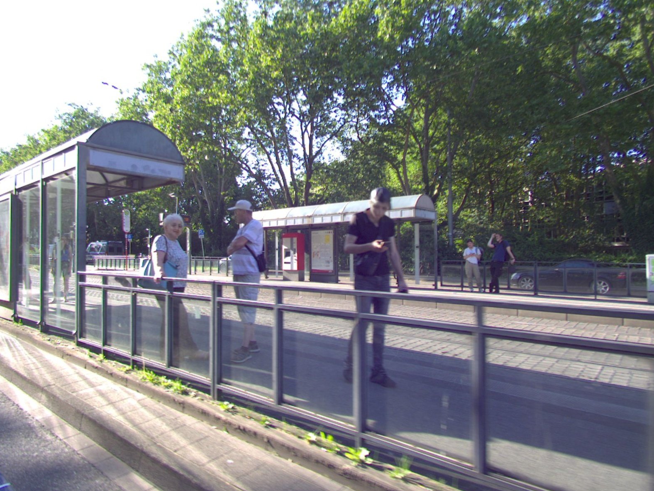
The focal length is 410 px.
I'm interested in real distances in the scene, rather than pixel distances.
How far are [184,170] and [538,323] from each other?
7.85 meters

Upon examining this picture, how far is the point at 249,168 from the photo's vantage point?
31.3 m

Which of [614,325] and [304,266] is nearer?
[614,325]

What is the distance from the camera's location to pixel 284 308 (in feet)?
37.7

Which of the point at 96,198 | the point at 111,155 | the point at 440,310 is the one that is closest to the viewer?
the point at 111,155

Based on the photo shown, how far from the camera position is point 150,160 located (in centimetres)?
604

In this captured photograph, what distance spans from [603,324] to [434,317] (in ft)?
11.0

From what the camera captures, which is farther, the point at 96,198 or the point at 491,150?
the point at 491,150

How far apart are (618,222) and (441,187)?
9531 millimetres

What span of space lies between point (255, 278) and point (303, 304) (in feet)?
24.6

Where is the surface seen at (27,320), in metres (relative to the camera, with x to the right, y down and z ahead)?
(-5.08, 1.23, 6.66)

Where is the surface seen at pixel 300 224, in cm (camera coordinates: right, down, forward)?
(-104, -79, 1586)

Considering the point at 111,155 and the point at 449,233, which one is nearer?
the point at 111,155

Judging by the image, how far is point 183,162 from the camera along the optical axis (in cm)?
647

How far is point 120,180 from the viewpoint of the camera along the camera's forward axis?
778cm

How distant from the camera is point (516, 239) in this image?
85.9 ft

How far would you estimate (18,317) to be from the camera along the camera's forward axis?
682cm

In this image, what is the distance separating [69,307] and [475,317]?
9131 mm

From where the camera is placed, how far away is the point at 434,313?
1061cm

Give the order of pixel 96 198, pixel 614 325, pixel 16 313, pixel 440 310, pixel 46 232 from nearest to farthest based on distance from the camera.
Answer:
1. pixel 46 232
2. pixel 16 313
3. pixel 96 198
4. pixel 614 325
5. pixel 440 310

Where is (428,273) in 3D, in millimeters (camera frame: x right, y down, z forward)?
(6456, 1778, 27207)

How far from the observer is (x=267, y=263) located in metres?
4.79

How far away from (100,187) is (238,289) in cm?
565
